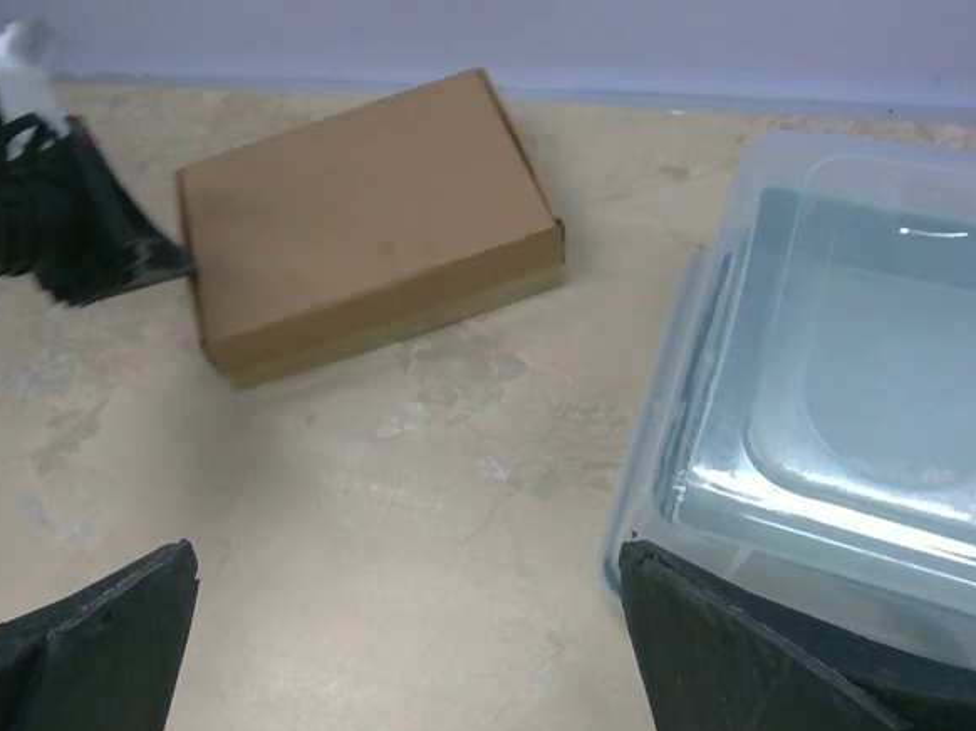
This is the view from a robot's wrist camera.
1. Tell me the width of the box located at (371, 227) in the real world.
approx. 25 centimetres
2. Report the depth value at the box located at (371, 227).
approx. 52 centimetres
